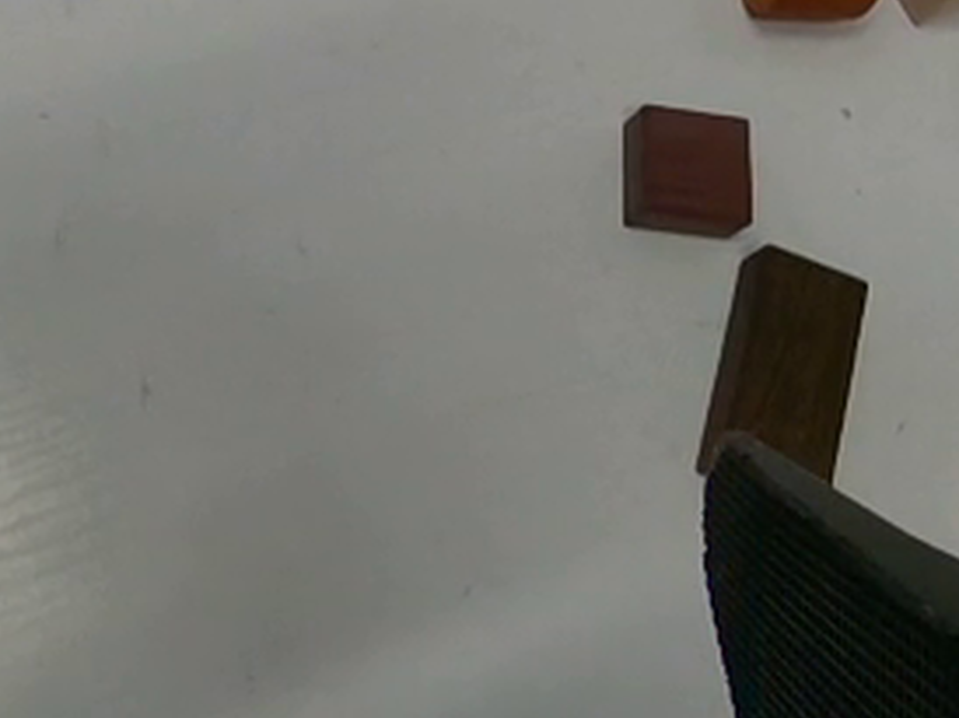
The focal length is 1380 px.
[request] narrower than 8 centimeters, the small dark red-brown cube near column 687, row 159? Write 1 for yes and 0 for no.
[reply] 1
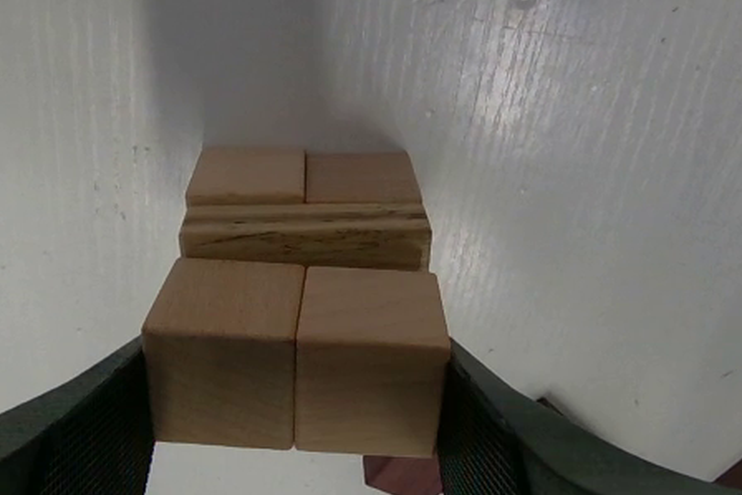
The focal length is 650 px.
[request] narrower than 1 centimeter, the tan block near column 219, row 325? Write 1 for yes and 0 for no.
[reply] 0
